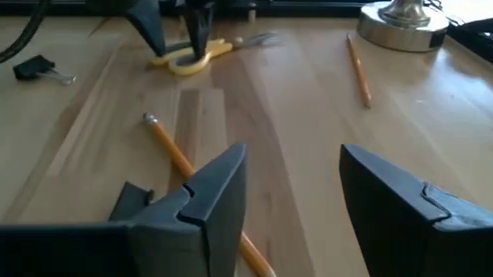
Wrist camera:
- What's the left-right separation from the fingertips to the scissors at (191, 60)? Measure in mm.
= 98 left
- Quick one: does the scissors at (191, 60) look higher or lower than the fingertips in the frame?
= higher
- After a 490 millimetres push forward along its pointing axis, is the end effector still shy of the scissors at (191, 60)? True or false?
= false
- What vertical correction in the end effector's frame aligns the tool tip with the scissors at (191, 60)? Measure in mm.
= 33 down
